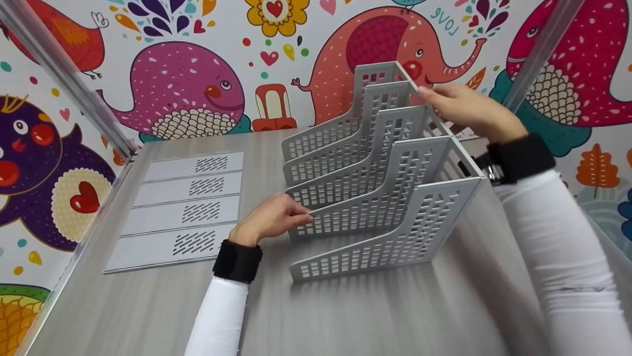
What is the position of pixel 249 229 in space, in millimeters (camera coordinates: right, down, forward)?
(-108, 89, 414)

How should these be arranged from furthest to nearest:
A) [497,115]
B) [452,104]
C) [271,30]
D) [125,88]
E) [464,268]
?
[125,88], [271,30], [464,268], [452,104], [497,115]

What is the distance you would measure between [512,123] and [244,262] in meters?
0.424

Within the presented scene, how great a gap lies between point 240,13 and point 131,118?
0.451 m

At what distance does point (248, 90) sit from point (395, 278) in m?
0.589

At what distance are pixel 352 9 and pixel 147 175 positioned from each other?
675 mm

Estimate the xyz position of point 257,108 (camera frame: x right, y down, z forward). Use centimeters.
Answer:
(-17.5, -19.2, 75.8)

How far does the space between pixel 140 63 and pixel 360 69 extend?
540mm

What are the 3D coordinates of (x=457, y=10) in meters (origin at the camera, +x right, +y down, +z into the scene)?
(0.333, -0.384, 0.605)

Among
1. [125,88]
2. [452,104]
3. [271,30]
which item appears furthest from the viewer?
[125,88]

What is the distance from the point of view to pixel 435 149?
1.293ft

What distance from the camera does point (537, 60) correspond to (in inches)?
27.03

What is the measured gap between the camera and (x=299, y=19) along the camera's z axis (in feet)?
1.956

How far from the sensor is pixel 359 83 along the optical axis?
1.861 ft

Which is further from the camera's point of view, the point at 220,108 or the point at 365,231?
the point at 220,108

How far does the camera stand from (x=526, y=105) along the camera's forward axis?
0.762 m

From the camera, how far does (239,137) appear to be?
31.62 inches

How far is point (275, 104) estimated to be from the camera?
0.757 m

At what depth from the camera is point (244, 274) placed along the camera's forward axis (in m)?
0.405

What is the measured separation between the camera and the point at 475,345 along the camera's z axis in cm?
41.6

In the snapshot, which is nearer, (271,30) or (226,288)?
(226,288)

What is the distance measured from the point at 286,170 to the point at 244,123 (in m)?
0.274

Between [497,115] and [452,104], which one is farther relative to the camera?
[452,104]
